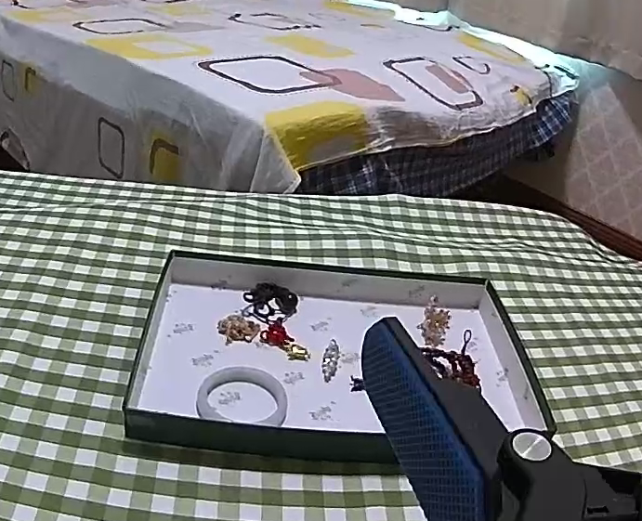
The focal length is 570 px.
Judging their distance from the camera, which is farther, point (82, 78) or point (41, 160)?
point (41, 160)

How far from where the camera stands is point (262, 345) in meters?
0.50

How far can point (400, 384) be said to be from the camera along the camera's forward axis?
0.346 feet

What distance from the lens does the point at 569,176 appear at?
1925 millimetres

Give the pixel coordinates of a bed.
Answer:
[230,78]

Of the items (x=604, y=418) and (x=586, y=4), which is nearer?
(x=604, y=418)

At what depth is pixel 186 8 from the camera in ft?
5.40

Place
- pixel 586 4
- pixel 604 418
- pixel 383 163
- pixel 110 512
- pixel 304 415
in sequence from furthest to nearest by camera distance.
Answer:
pixel 586 4 → pixel 383 163 → pixel 604 418 → pixel 304 415 → pixel 110 512

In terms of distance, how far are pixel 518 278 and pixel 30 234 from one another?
0.57m

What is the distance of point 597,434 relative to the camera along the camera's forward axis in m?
0.47

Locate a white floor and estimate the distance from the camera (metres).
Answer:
[156,355], 0.463 metres

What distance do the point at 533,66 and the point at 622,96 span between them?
351mm

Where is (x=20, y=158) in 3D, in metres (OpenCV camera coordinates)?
(-0.825, -0.275, 1.402)

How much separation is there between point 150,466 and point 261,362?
142 mm

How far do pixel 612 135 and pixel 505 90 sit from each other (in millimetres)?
589

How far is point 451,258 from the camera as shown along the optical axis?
675 millimetres

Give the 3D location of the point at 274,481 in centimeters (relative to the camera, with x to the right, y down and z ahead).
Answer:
(-2.5, 15.6, 38.2)

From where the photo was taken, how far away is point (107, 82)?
1013 millimetres

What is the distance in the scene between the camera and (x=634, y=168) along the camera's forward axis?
5.765ft

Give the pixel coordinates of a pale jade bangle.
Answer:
(241, 394)
